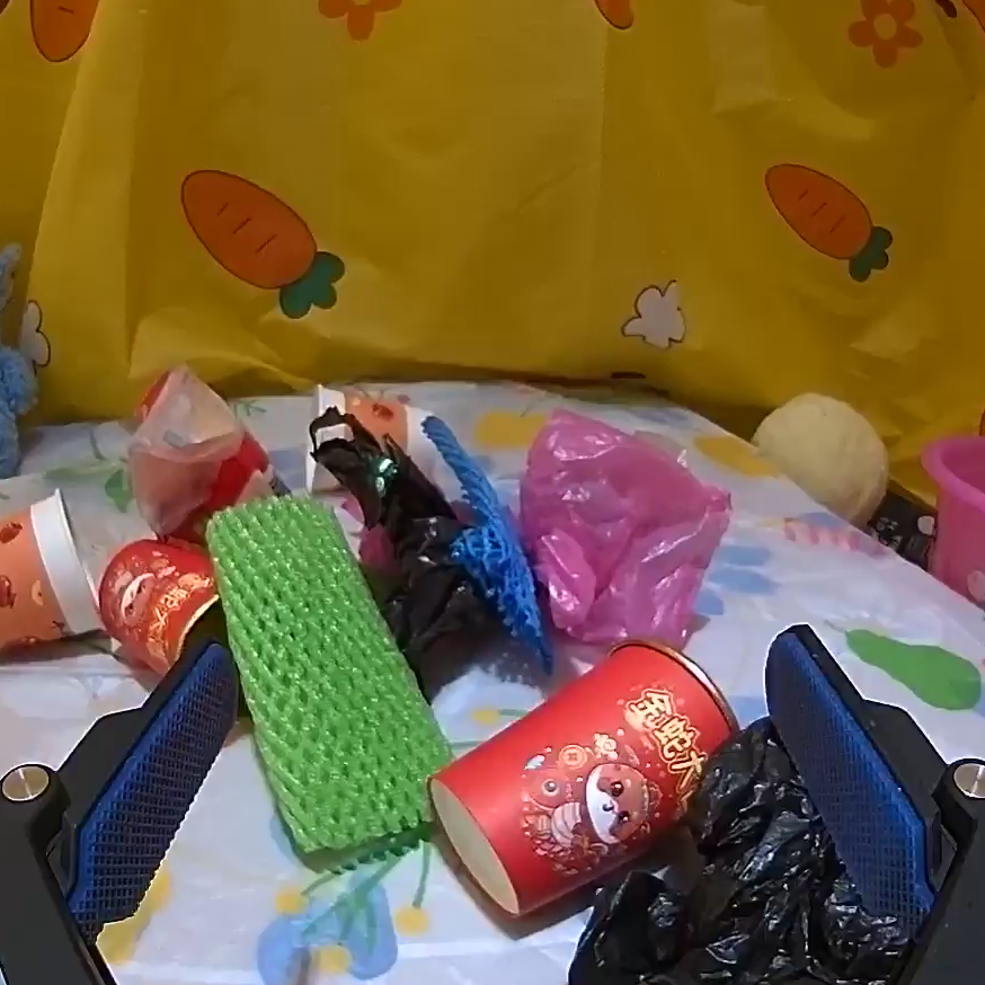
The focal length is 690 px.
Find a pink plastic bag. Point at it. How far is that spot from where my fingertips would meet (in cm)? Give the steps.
Where the fingertips would meet: at (500, 634), depth ≈ 13.1 cm
Pink plastic bag: at (613, 528), depth ≈ 29.9 cm
Ahead = object depth − fingertip depth = 29.9 − 13.1 = 16.8 cm
Right of the fingertips ≈ 5.0 cm
Down from the fingertips ≈ -0.3 cm
Straight-line distance = √(ahead² + right² + down²) = √(16.8² + 5.0² + (-0.3)²) = 17.5 cm
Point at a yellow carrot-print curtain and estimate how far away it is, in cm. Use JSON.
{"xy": [512, 77], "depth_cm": 46.3}
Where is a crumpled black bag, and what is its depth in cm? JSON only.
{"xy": [737, 899], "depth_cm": 14.4}
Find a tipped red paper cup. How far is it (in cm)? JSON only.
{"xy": [585, 787], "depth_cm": 17.7}
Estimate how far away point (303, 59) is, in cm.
49.2
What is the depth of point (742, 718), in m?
0.277
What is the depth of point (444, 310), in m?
0.572
